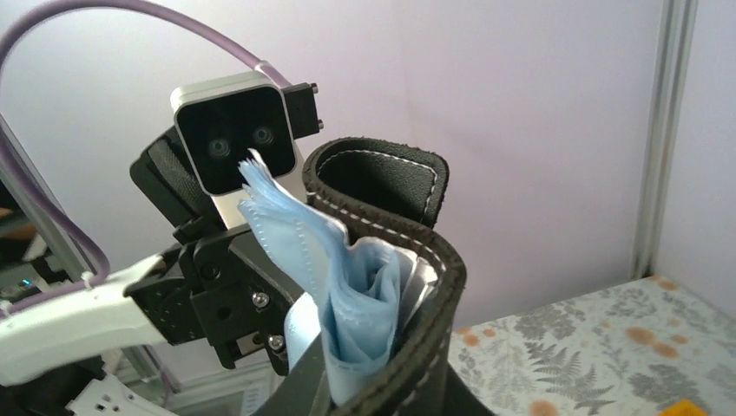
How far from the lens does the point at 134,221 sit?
595 millimetres

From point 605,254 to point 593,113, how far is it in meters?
0.308

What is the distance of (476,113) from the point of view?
601 millimetres

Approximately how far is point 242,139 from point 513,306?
2.507ft

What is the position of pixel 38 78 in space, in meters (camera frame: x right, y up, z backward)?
(-0.444, 0.179, -0.496)

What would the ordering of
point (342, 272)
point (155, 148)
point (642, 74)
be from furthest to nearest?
point (642, 74)
point (155, 148)
point (342, 272)

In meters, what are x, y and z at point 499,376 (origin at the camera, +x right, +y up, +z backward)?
(0.221, -0.281, -0.629)

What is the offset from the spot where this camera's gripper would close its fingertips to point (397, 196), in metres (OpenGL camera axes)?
(0.005, 0.038, -0.002)

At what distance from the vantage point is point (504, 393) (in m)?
0.601

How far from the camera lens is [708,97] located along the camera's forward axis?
57.4 cm

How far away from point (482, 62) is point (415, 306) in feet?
1.912

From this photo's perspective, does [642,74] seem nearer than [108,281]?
No

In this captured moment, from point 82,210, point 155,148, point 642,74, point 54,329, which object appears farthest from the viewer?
point 642,74

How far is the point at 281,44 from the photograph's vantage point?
519 mm

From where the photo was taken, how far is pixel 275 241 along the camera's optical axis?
79mm

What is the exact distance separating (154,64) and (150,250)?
0.974ft

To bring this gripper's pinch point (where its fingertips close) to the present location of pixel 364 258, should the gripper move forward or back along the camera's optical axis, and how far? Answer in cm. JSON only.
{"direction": "back", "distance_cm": 2.4}

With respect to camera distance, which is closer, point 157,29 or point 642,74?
point 157,29

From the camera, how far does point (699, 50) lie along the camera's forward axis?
22.43 inches

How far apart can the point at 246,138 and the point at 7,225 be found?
0.747 meters

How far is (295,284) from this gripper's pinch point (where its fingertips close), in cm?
4.2

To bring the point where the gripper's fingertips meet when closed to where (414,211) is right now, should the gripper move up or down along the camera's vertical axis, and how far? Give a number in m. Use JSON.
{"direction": "up", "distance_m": 0.034}

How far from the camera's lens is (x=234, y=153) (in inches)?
6.08

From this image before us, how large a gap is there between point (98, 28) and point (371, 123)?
0.386 metres

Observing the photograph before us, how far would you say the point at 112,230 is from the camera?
596mm

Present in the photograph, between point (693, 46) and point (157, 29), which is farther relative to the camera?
point (693, 46)

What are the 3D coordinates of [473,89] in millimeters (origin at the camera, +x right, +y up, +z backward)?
(164, 192, -585)
